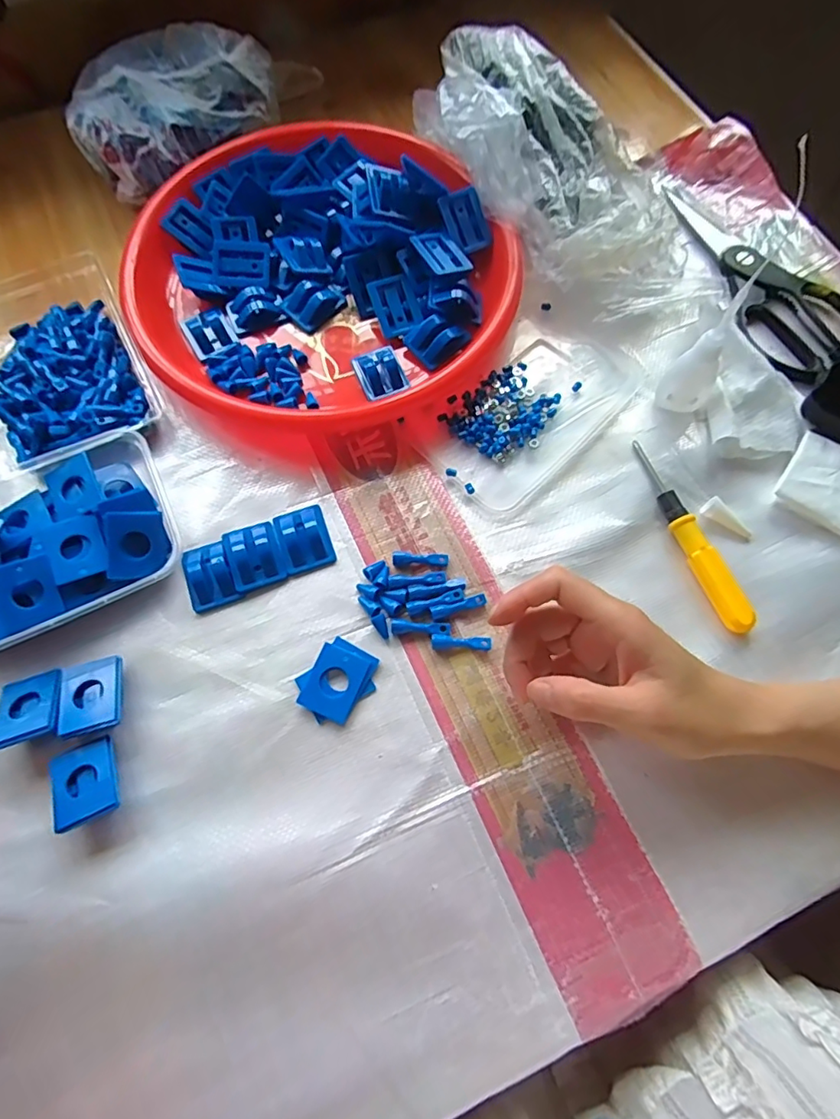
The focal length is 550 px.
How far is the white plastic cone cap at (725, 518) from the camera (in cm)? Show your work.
Edge pixels: (707, 500), (749, 541)
True size ≈ 4.0 cm
Size in pixels = √((749 − 707)² + (541 − 500)²) = 59 px
Depth = focal length × true size ÷ size in pixels = 550 × 4.0 ÷ 59 = 37.3 cm
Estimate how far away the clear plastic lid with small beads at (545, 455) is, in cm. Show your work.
Edge pixels: (601, 350), (465, 497)
True size ≈ 14.8 cm
Size in pixels = √((601 − 465)² + (497 − 350)²) = 200 px
Depth = focal length × true size ÷ size in pixels = 550 × 14.8 ÷ 200 = 40.7 cm
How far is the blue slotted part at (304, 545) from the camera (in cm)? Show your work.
Edge pixels: (294, 510), (314, 571)
True size ≈ 4.3 cm
Size in pixels = √((314 − 294)² + (571 − 510)²) = 64 px
Depth = focal length × true size ÷ size in pixels = 550 × 4.3 ÷ 64 = 37.0 cm
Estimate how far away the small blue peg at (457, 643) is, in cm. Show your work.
Edge pixels: (430, 642), (491, 643)
True size ≈ 3.8 cm
Size in pixels = √((491 − 430)² + (643 − 642)²) = 61 px
Depth = focal length × true size ÷ size in pixels = 550 × 3.8 ÷ 61 = 34.3 cm
